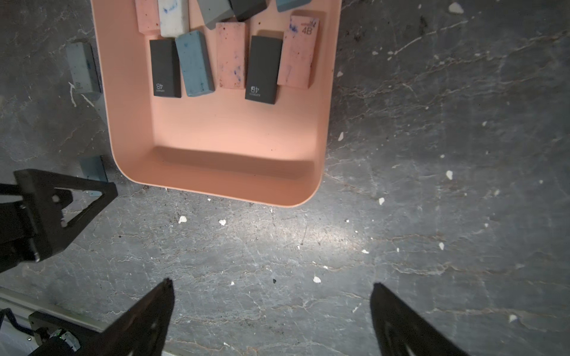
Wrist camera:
Q1. What up/down adjustment of the end effector, in its own frame, centers it on the light blue eraser @ <191, 42>? (Unit: cm) Roughly is fine.
A1. In the wrist view, the vertical jog that puts the tool tip in line with the light blue eraser @ <191, 42> is 11 centimeters up.

Q2. What up/down adjustment of the end effector, in its own frame, centers it on the salmon-pink storage box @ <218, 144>? (Unit: cm) Roughly is fine.
A2. In the wrist view, the vertical jog that puts the tool tip in line with the salmon-pink storage box is 3 centimeters up.

Q3. What up/down adjustment of the end effector, in its own frame, centers it on the dark grey eraser @ <80, 52>? (Unit: cm) Roughly is fine.
A3. In the wrist view, the vertical jog that puts the tool tip in line with the dark grey eraser @ <80, 52> is 10 centimeters up.

Q4. how far till the fingertips are even with the salmon-pink storage box
(Unit: cm) Roughly is fine.
A4. The axial distance from the jaws to the salmon-pink storage box is 13 centimeters.

